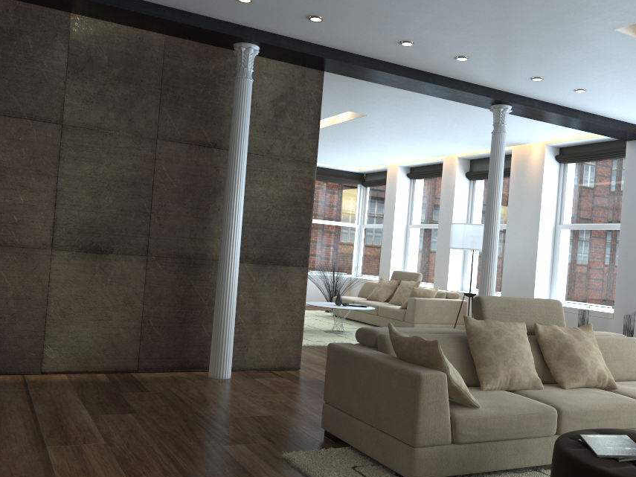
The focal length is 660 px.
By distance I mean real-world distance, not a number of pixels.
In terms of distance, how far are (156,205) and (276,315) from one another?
4.95 ft

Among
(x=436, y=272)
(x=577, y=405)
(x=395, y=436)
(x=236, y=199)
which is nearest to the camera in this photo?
(x=395, y=436)

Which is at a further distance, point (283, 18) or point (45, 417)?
point (283, 18)

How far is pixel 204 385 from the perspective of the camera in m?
5.36

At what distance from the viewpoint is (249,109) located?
5793mm

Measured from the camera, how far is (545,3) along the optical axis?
4547 mm

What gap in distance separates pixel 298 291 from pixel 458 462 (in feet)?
10.4

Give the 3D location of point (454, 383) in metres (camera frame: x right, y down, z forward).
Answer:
(0.71, 0.76, 3.42)

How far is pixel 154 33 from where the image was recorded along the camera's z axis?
569 centimetres

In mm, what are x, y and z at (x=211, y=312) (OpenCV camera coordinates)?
(-954, 669, 5957)

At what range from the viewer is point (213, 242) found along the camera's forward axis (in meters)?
5.95

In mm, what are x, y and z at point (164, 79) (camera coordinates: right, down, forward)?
(-1313, -1366, 5738)

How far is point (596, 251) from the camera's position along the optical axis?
29.7ft

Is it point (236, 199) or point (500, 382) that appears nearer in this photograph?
point (500, 382)

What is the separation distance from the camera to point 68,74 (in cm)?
539

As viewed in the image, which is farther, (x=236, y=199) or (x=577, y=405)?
(x=236, y=199)

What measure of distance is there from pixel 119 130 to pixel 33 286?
1433 millimetres

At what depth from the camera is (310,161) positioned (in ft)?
20.9

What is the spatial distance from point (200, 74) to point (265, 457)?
356 centimetres

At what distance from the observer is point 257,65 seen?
6115mm

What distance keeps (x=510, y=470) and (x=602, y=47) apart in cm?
355

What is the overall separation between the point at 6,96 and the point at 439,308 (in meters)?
6.71

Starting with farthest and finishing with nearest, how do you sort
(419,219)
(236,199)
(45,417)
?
(419,219), (236,199), (45,417)
